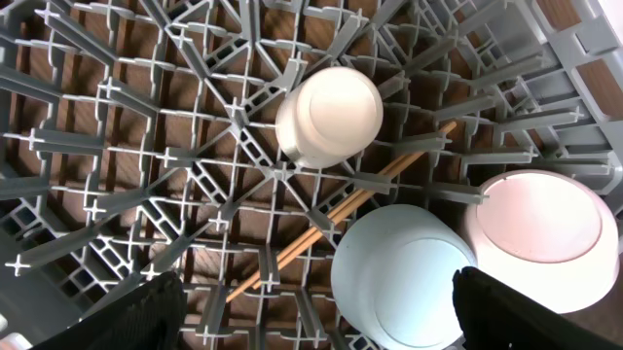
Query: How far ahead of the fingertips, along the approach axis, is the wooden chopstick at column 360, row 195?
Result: 18 cm.
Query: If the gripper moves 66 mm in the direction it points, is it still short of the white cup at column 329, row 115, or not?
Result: Yep.
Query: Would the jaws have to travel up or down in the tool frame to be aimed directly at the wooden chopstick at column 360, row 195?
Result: Down.
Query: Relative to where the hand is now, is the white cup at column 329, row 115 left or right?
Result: Right.
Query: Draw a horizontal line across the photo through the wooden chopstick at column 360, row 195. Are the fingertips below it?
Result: Yep.
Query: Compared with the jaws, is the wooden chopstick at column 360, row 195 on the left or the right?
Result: Right.
